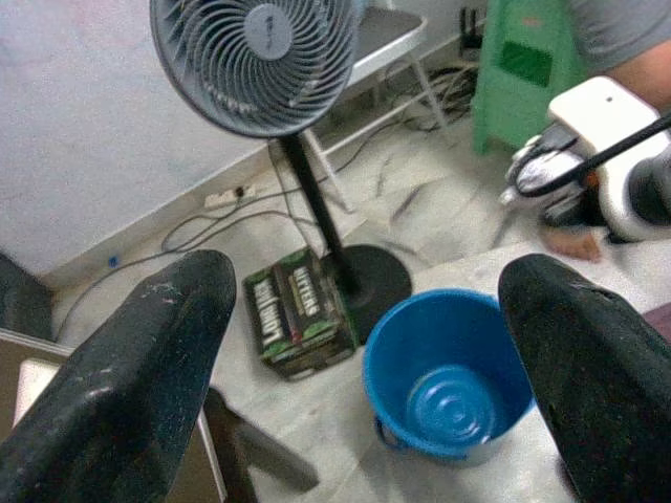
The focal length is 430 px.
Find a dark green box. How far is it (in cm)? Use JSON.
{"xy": [294, 311], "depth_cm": 90.7}
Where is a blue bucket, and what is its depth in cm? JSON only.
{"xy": [449, 374], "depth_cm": 88.1}
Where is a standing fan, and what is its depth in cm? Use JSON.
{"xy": [256, 58], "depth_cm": 52.8}
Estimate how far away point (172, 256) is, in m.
1.31
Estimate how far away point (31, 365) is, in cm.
29.1
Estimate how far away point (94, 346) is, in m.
0.06
